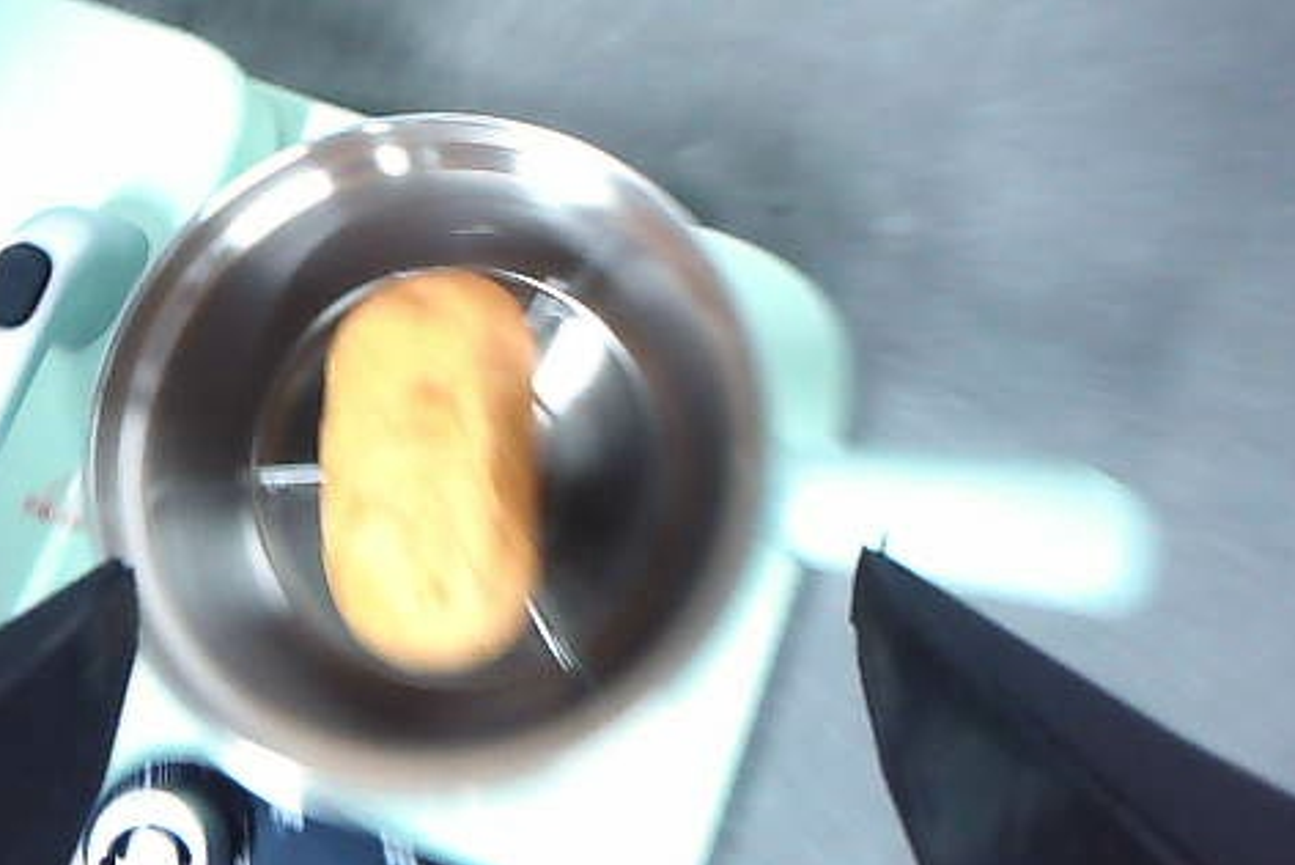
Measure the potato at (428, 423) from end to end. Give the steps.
Physical span ≈ 9.0 cm
Edge pixels: (424, 273), (435, 671)
Apparent span = sqrt((435 - 424)^2 + (671 - 273)^2) = 398 px
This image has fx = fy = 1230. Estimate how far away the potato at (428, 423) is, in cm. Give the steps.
Depth = focal length * physical span / apparent span = 1230 * 9.0 / 398 = 27.8 cm
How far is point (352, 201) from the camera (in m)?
0.282
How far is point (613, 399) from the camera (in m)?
0.293
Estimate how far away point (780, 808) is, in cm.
38.1
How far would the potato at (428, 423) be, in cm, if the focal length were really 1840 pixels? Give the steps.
Depth = focal length * physical span / apparent span = 1840 * 9.0 / 398 = 41.6 cm
